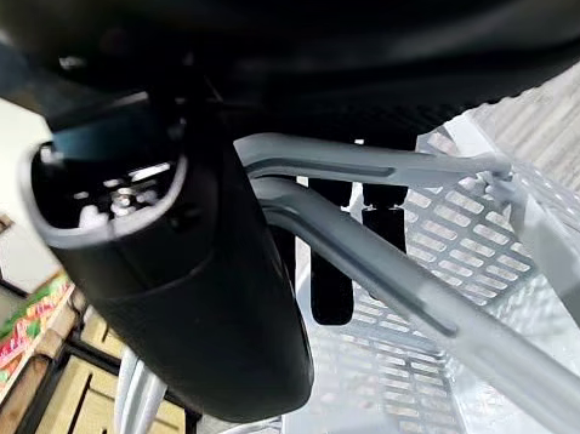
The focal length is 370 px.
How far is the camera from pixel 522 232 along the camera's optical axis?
15.5 centimetres

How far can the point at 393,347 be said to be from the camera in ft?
1.095

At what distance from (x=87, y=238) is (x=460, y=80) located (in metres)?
0.059

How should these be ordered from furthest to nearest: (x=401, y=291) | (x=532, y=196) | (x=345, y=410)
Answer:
(x=345, y=410)
(x=532, y=196)
(x=401, y=291)

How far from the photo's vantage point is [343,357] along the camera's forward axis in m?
0.308

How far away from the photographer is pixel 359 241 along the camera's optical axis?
8.2 cm

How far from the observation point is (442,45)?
0.052 m

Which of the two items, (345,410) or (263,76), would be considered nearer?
(263,76)

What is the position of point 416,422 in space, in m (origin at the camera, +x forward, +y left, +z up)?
(0.284, -0.105, -0.170)

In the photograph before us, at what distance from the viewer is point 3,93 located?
5.9 centimetres

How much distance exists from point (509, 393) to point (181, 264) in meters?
0.076

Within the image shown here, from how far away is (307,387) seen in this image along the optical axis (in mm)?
80

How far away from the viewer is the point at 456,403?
1.030 feet

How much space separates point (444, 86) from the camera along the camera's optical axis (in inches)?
2.34

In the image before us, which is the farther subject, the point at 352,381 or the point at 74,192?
the point at 352,381

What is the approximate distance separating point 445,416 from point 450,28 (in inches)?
13.28

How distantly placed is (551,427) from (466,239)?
243mm

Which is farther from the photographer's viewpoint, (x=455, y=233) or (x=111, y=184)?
(x=455, y=233)

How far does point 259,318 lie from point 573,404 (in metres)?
0.070

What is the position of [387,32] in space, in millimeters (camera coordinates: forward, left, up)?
(50, -13, 24)

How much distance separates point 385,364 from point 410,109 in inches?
11.87

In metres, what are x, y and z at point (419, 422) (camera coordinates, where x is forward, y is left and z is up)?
(0.285, -0.107, -0.170)

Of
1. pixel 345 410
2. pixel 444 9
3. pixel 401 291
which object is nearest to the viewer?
pixel 444 9
